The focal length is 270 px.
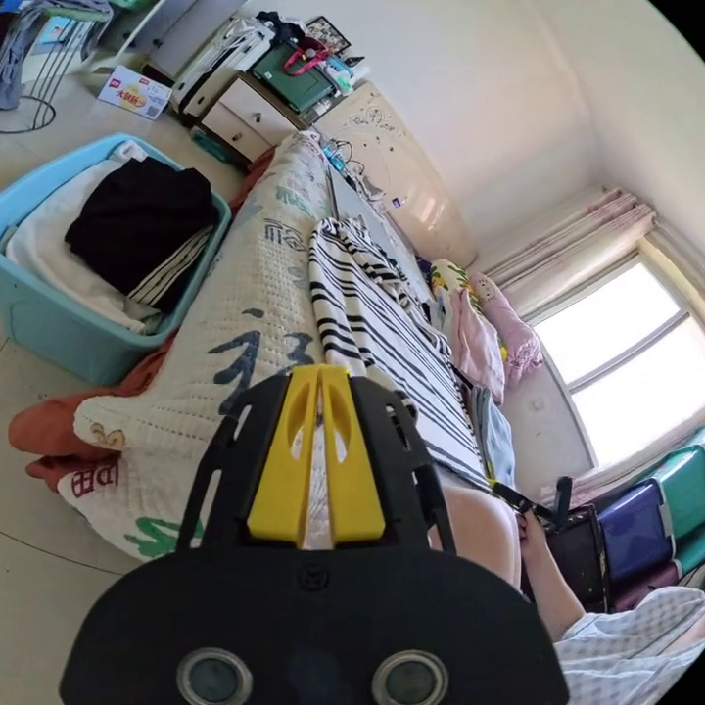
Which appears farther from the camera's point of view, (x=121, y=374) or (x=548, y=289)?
(x=548, y=289)

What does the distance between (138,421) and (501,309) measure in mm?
2057

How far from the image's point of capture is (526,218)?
237.1cm

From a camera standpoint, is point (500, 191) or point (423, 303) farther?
point (500, 191)

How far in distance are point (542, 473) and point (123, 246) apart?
2.25m

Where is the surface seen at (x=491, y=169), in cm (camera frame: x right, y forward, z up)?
(128.9, 201.5, 163.3)

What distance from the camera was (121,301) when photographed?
33.6 centimetres

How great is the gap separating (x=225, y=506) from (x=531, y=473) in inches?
82.51

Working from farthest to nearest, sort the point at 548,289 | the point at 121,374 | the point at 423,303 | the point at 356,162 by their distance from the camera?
1. the point at 548,289
2. the point at 356,162
3. the point at 423,303
4. the point at 121,374

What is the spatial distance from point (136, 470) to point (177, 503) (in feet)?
0.24

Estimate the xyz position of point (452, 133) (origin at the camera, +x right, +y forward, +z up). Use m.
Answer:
(0.867, 1.767, 1.773)

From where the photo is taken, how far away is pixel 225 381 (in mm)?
167

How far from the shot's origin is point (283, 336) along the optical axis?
8.57 inches

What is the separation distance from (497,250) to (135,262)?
2.93m

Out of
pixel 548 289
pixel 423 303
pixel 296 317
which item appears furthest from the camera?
pixel 548 289

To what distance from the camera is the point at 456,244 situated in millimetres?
2558

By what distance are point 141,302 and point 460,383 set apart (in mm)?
836

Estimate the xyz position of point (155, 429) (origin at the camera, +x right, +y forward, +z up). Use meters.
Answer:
(-0.119, 0.135, -0.046)

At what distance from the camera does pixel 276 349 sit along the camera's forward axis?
0.672 feet

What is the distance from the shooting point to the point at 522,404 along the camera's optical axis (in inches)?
71.88

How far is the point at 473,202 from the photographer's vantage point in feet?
7.40

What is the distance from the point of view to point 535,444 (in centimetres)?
164.0

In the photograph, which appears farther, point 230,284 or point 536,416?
point 536,416
